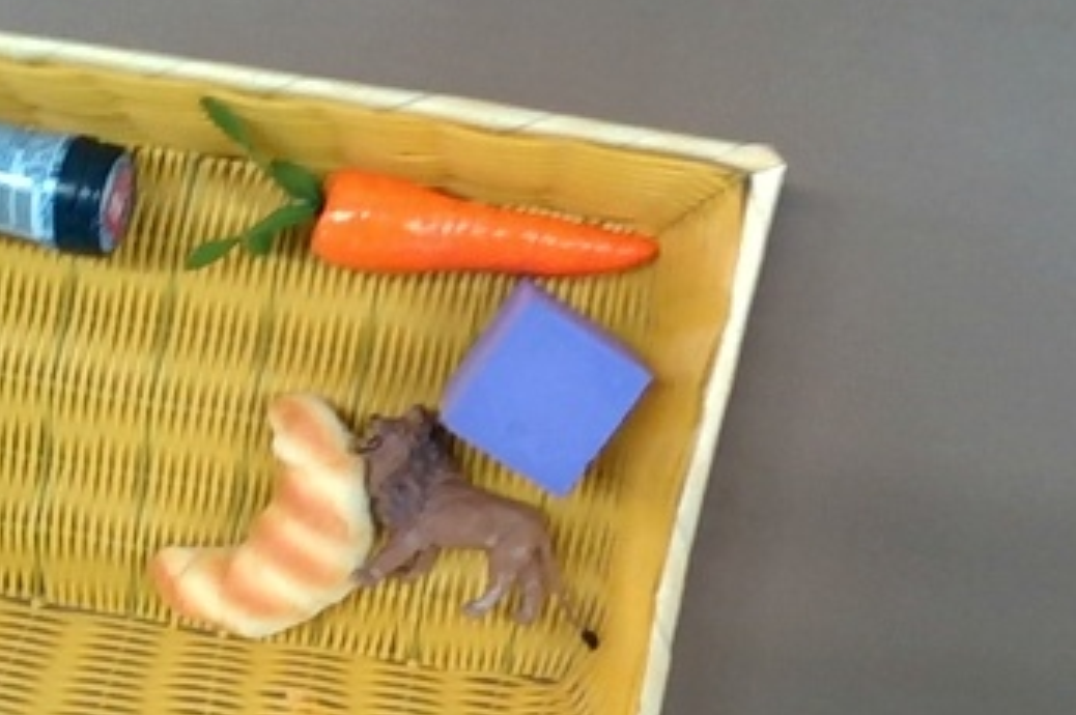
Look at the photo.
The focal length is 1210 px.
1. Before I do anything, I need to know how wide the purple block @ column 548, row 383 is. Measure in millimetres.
65
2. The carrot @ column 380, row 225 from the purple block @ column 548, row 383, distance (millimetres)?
95
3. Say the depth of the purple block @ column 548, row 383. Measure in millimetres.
479
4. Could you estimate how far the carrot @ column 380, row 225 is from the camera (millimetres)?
492
